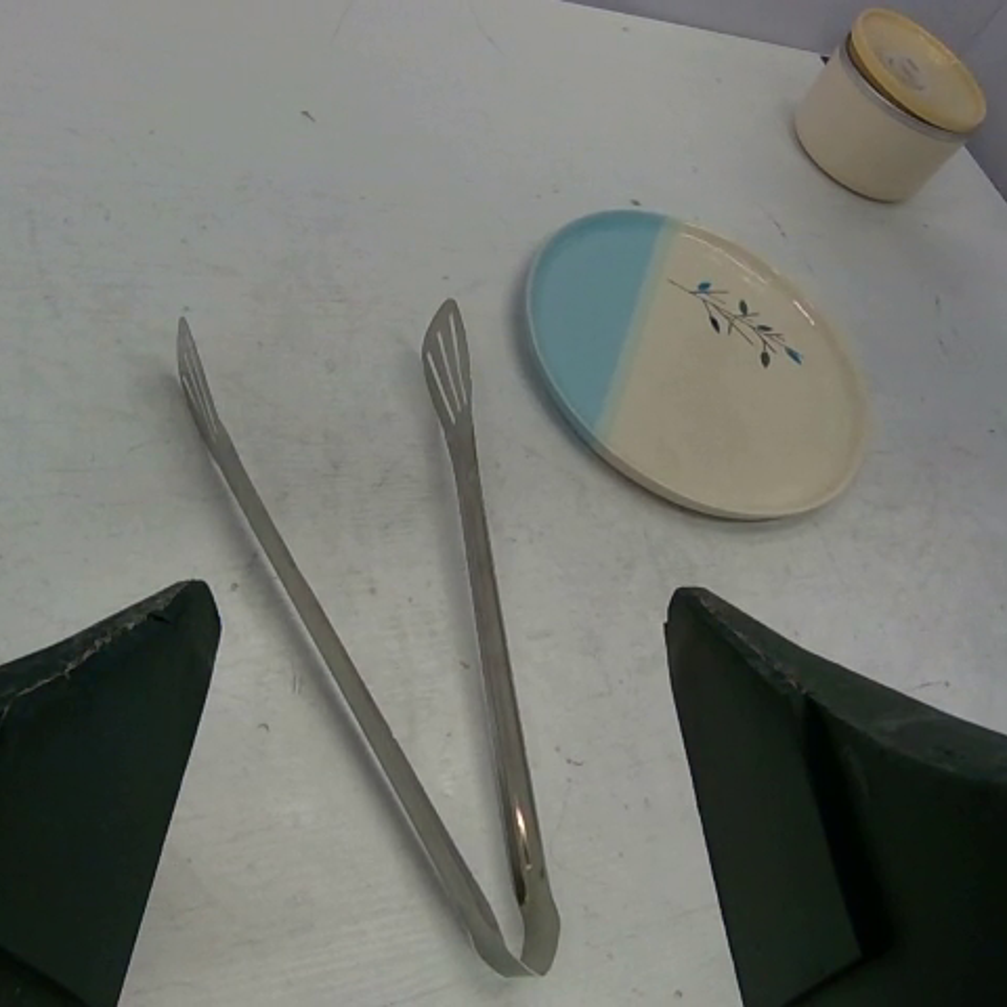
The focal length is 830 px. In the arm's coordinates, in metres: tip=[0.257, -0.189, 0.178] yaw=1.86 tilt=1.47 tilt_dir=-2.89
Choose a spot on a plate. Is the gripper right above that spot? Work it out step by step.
Plate: pixel (703, 368)
Spot straight below the gripper: (292, 810)
Error right in the picture ≈ 0.191 m
Error up in the picture ≈ 0.244 m
Picture right, in the arm's axes = (cos(yaw), sin(yaw)) = (cos(1.86), sin(1.86)) = (-0.285, 0.958)
Picture up, in the arm's axes = (-sin(yaw), cos(yaw)) = (-0.958, -0.285)
Move = error right · picture right + error up · picture up = 0.191 · (-0.285, 0.958) + 0.244 · (-0.958, -0.285) = (-0.288, 0.113) m
Goal = tip + move = (0.257, -0.189) + (-0.288, 0.113) = (-0.031, -0.076) m
Length of the move = √((-0.288)² + 0.113²) = 0.309 m
Lined up (within 0.02 m)? 0.309 ≥ 0.02, so no
